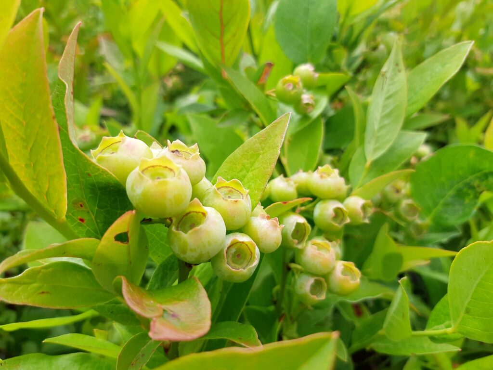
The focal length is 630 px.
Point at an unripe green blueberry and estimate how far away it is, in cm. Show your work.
Pixel: (159, 187)
Edge pixels: (128, 178), (189, 198)
Span in pixels = √((189 − 128)² + (198 − 178)²) = 64 px
Physical span ≈ 1.1 cm
Distance from the camera = focal length × physical span ÷ span in pixels = 630 × 1.1 ÷ 64 = 10.8 cm
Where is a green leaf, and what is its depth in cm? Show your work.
Pixel: (81, 169)
Edge pixels: (75, 26), (100, 236)
Span in pixels = √((100 − 75)² + (236 − 26)²) = 211 px
Physical span ≈ 4.0 cm
Distance from the camera = focal length × physical span ÷ span in pixels = 630 × 4.0 ÷ 211 = 11.9 cm
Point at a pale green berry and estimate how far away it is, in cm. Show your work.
Pixel: (197, 233)
Edge pixels: (185, 261), (208, 206)
Span in pixels = √((208 − 185)² + (261 − 206)²) = 60 px
Physical span ≈ 1.1 cm
Distance from the camera = focal length × physical span ÷ span in pixels = 630 × 1.1 ÷ 60 = 11.6 cm
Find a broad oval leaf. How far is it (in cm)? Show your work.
Pixel: (386, 106)
Edge pixels: (370, 162), (399, 43)
Span in pixels = √((399 − 370)² + (162 − 43)²) = 122 px
Physical span ≈ 3.3 cm
Distance from the camera = focal length × physical span ÷ span in pixels = 630 × 3.3 ÷ 122 = 17.0 cm
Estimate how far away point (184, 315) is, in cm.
10.7
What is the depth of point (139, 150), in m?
0.117
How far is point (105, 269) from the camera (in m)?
0.116
